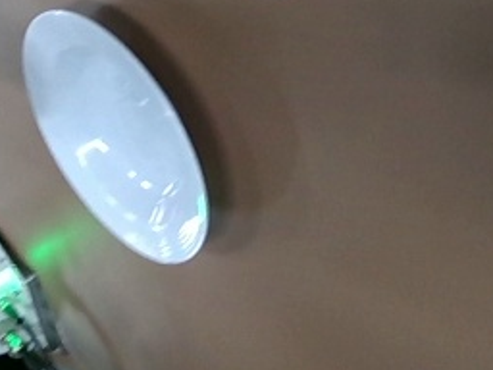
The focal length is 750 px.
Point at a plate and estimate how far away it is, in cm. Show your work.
Location: (110, 126)
Edges: (37, 19), (194, 255)
Size in pixels = √((194 − 37)² + (255 − 19)²) = 283 px
Actual size ≈ 21.5 cm
Distance from the camera = focal length × actual size ÷ size in pixels = 750 × 21.5 ÷ 283 = 57.0 cm
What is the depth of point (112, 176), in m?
0.644
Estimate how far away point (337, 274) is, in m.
0.504
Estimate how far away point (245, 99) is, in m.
0.486
